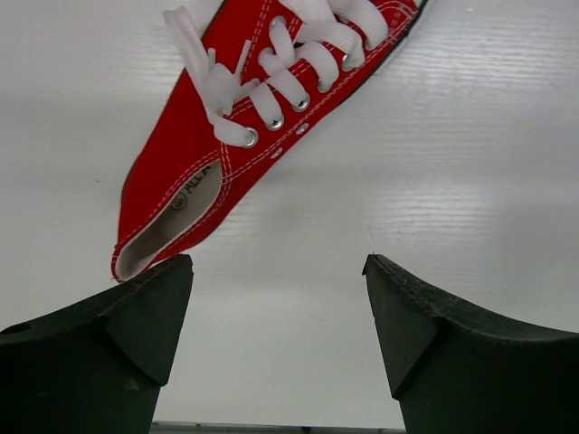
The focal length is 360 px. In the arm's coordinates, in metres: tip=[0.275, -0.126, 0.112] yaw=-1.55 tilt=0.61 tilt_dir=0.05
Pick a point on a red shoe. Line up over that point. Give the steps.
Red shoe: pixel (300, 59)
Where the gripper would land: (286, 205)
Gap right in the picture ≈ 0.009 m
Gap up in the picture ≈ 0.084 m
Picture right, in the arm's axes = (cos(yaw), sin(yaw)) = (cos(-1.55), sin(-1.55)) = (0.021, -1.000)
Picture up, in the arm's axes = (-sin(yaw), cos(yaw)) = (1.000, 0.021)
Move = gap right · picture right + gap up · picture up = 0.009 · (0.021, -1.000) + 0.084 · (1.000, 0.021) = (0.084, -0.007) m
Target = tip + move = (0.275, -0.126) + (0.084, -0.007) = (0.359, -0.133) m
Distance to move = √(0.084² + (-0.007)²) = 0.084 m
Already lined up (within 0.02 m)? 0.084 ≥ 0.02, so no
